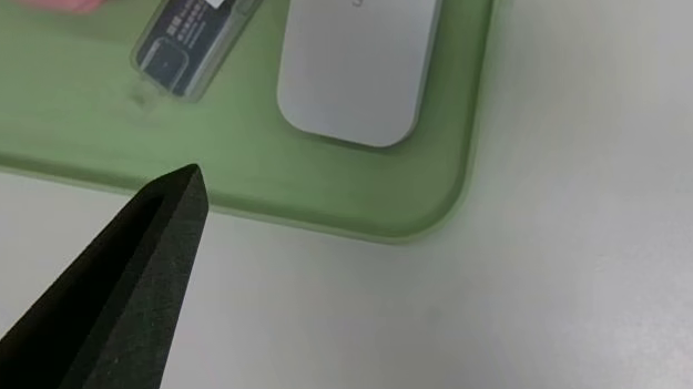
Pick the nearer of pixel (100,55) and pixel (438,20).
pixel (438,20)

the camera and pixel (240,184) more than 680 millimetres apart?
no

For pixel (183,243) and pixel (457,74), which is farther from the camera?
pixel (457,74)

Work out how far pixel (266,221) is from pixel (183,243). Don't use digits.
two hundred twenty-seven millimetres

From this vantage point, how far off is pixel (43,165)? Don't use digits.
three hundred seventy-seven millimetres

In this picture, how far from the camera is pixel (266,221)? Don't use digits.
three hundred forty-one millimetres

